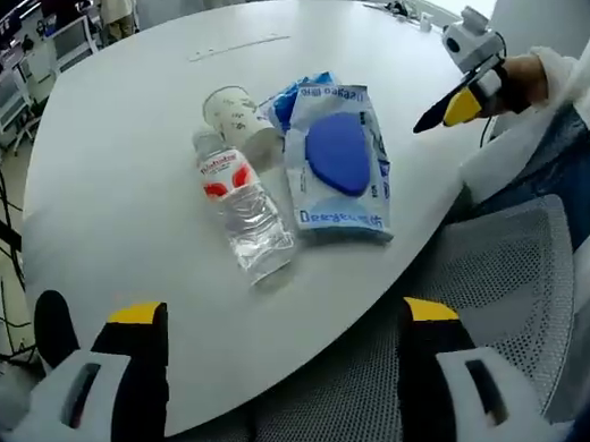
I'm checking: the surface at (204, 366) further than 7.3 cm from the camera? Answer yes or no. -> Yes.
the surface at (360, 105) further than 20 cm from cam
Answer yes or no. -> Yes.
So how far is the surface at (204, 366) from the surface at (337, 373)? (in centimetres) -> 12.0
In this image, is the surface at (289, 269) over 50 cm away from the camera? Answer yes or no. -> No.
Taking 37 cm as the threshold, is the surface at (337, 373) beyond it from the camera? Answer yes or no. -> No.
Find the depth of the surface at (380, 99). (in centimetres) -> 39.1
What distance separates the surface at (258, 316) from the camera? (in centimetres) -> 20.4
